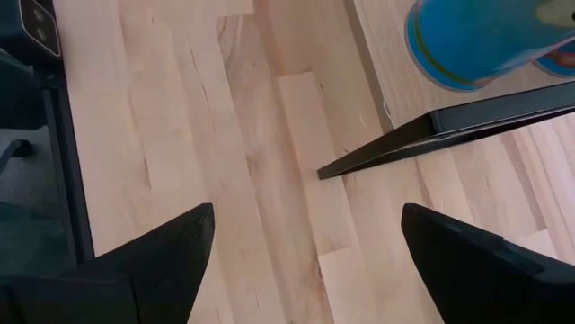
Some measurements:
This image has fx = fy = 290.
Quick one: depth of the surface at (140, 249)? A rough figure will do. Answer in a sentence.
In this image, the depth of the surface at (140, 249) is roughly 7 cm.
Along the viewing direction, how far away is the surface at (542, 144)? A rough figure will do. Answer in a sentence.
The surface at (542, 144) lies at roughly 36 cm from the camera.
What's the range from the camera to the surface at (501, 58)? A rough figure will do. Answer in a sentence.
The range from the camera to the surface at (501, 58) is 14 cm.
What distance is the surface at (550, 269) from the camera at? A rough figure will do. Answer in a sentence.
The surface at (550, 269) appears at a camera distance of 6 cm.
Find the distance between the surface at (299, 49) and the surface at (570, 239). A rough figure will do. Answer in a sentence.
The distance of the surface at (299, 49) from the surface at (570, 239) is about 39 cm.
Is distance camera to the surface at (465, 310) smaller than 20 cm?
Yes
